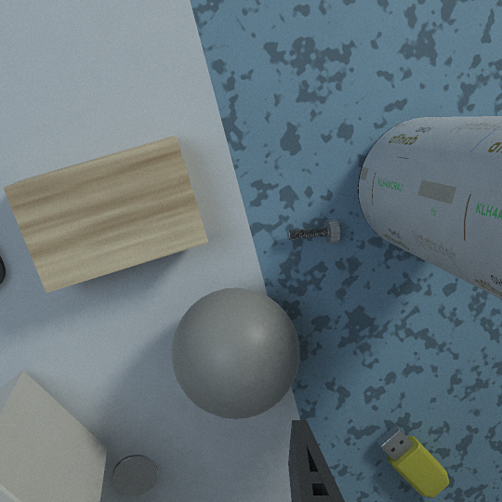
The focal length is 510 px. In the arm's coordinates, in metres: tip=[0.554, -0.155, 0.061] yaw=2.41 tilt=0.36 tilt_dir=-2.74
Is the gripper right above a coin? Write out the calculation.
Coin: at (135, 474)
Going straight down, the gripper lands at: (138, 304)
Error right in the picture ≈ -0.006 m
Error up in the picture ≈ -0.078 m
Picture right, in the arm's axes = (cos(yaw), sin(yaw)) = (cos(2.41), sin(2.41)) = (-0.744, 0.668)
Picture up, in the arm's axes = (-sin(yaw), cos(yaw)) = (-0.668, -0.744)
Move = error right × picture right + error up × picture up = -0.006 × (-0.744, 0.668) + (-0.078) × (-0.668, -0.744) = (0.057, 0.054) m
Target = tip + move = (0.554, -0.155) + (0.057, 0.054) = (0.611, -0.101) m
Length of the move = √(0.057² + 0.054²) = 0.079 m
Lined up (within 0.02 m)? 0.079 ≥ 0.02, so no
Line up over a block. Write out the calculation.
Block: at (107, 213)
Going straight down, the gripper lands at: (138, 304)
Error right in the picture ≈ -0.008 m
Error up in the picture ≈ 0.042 m
Picture right, in the arm's axes = (cos(yaw), sin(yaw)) = (cos(2.41), sin(2.41)) = (-0.744, 0.668)
Picture up, in the arm's axes = (-sin(yaw), cos(yaw)) = (-0.668, -0.744)
Move = error right × picture right + error up × picture up = -0.008 × (-0.744, 0.668) + 0.042 × (-0.668, -0.744) = (-0.022, -0.037) m
Target = tip + move = (0.554, -0.155) + (-0.022, -0.037) = (0.532, -0.192) m
Length of the move = √((-0.022)² + (-0.037)²) = 0.043 m
Lined up to begin with (within 0.02 m)? 0.043 ≥ 0.02, so no
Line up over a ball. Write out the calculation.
Ball: at (235, 353)
Going straight down, the gripper lands at: (138, 304)
Error right in the picture ≈ 0.032 m
Error up in the picture ≈ -0.002 m
Picture right, in the arm's axes = (cos(yaw), sin(yaw)) = (cos(2.41), sin(2.41)) = (-0.744, 0.668)
Picture up, in the arm's axes = (-sin(yaw), cos(yaw)) = (-0.668, -0.744)
Move = error right × picture right + error up × picture up = 0.032 × (-0.744, 0.668) + (-0.002) × (-0.668, -0.744) = (-0.022, 0.023) m
Target = tip + move = (0.554, -0.155) + (-0.022, 0.023) = (0.532, -0.132) m
Length of the move = √((-0.022)² + 0.023²) = 0.032 m
Lined up to begin with (within 0.02 m)? 0.032 ≥ 0.02, so no
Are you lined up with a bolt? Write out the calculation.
Bolt: at (324, 231)
Going straight down, the gripper lands at: (138, 304)
Error right in the picture ≈ 0.075 m
Error up in the picture ≈ 0.029 m
Picture right, in the arm's axes = (cos(yaw), sin(yaw)) = (cos(2.41), sin(2.41)) = (-0.744, 0.668)
Picture up, in the arm's axes = (-sin(yaw), cos(yaw)) = (-0.668, -0.744)
Move = error right × picture right + error up × picture up = 0.075 × (-0.744, 0.668) + 0.029 × (-0.668, -0.744) = (-0.075, 0.029) m
Target = tip + move = (0.554, -0.155) + (-0.075, 0.029) = (0.479, -0.126) m
Length of the move = √((-0.075)² + 0.029²) = 0.080 m
Lined up (within 0.02 m)? 0.080 ≥ 0.02, so no
